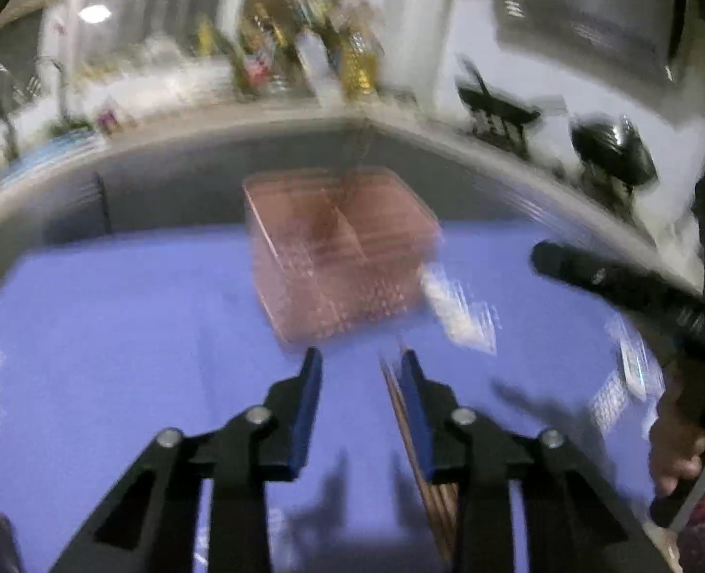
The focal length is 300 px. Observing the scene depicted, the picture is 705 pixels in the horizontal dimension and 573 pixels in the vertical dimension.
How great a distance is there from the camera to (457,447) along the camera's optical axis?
0.07 metres

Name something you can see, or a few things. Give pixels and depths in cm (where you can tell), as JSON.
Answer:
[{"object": "pink basket", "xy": [340, 254]}, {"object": "wok", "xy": [497, 112], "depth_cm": 67.8}, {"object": "lidded pot", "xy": [614, 156]}, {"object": "blue cloth", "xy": [111, 347], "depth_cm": 21.6}]

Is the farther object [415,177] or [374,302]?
[415,177]

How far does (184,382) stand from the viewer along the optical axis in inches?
8.46

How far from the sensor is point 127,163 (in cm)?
42.9

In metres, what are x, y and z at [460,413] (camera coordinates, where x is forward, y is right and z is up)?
(0.078, 0.031, -0.037)

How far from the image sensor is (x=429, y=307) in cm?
34.2

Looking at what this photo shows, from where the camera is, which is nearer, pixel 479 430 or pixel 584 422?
pixel 479 430

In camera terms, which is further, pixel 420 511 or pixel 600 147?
pixel 600 147

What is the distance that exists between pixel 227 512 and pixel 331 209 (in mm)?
278

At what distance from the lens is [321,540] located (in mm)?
148

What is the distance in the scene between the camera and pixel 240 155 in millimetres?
621

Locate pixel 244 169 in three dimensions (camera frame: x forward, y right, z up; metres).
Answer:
(0.650, -0.260, 0.280)

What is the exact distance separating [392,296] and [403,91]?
1.09m

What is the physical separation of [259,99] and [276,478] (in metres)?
0.93

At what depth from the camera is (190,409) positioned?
199mm

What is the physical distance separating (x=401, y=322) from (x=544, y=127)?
1086mm

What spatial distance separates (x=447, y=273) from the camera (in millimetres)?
407
